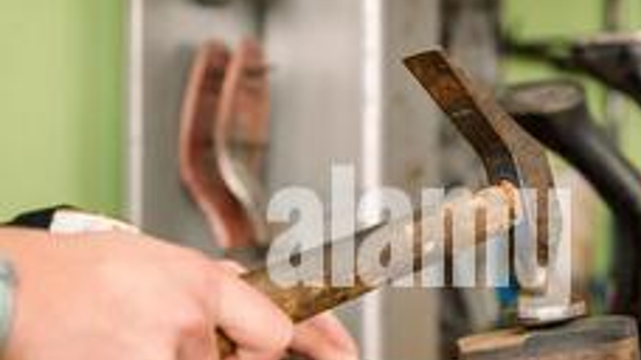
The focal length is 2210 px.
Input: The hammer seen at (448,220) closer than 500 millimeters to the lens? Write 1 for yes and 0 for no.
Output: 0
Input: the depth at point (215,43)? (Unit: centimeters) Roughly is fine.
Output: 165 centimeters
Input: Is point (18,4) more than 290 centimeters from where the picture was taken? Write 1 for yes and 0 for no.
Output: 0
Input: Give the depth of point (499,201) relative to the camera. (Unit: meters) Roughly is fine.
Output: 1.19 meters
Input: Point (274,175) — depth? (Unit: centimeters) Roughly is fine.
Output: 172 centimeters
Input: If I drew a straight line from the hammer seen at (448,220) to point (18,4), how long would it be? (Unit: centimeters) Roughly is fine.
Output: 50 centimeters
